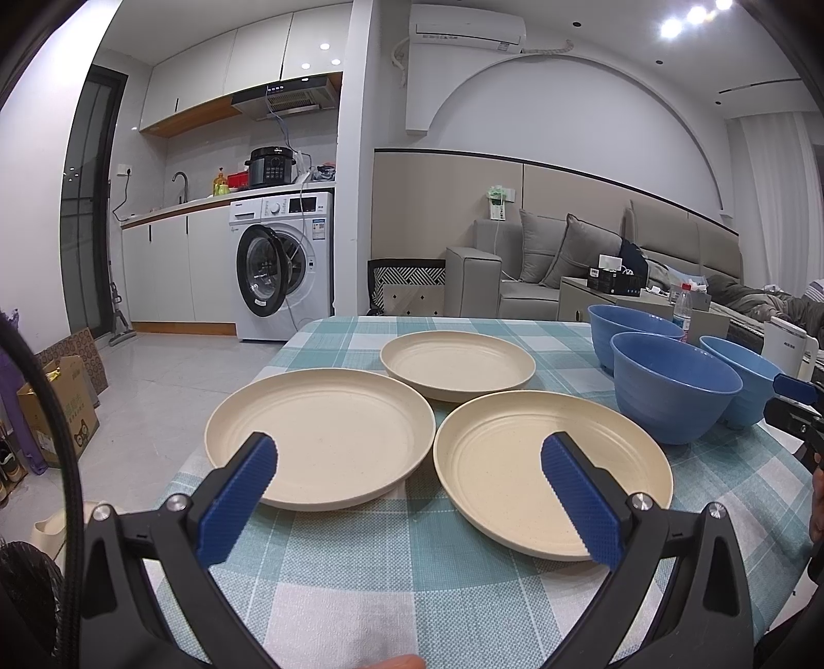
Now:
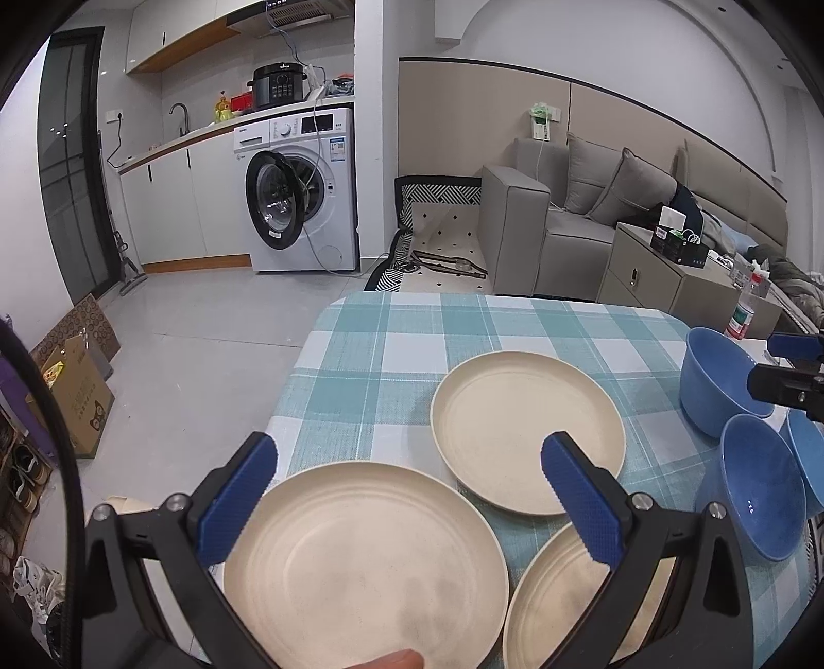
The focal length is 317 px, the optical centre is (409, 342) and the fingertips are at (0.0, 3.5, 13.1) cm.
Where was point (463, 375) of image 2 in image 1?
[408, 341]
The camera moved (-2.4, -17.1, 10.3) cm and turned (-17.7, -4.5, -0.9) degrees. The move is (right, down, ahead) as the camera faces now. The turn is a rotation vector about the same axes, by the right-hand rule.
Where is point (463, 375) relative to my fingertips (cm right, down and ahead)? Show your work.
In image 1: (408, 341)
Lens distortion: small
With the camera's turn undone = (408, 341) rotated by (17.7, 4.5, 0.9) degrees = (435, 240)
Shift in y = 240 - 375 = -135 px
Pixels from centre = 240 - 342 = -102 px
Depth = (focal length × move down - pixels from centre × move ahead) / shift = (317 × (-17.1) - (-102) × 10.3) / (-135) = (-5420.7 - (-1050.6)) / (-135) = -4370.1 / (-135) = 32.4 cm
Right of the camera ≈ 5.6 cm
Down from the camera ≈ 3.5 cm
Offset = (right, down, depth) - fingertips = (5.6, 3.5, 32.4) - (0.0, 3.5, 13.1) = (5.6, 0.0, 19.3) cm
Between the fingers? no
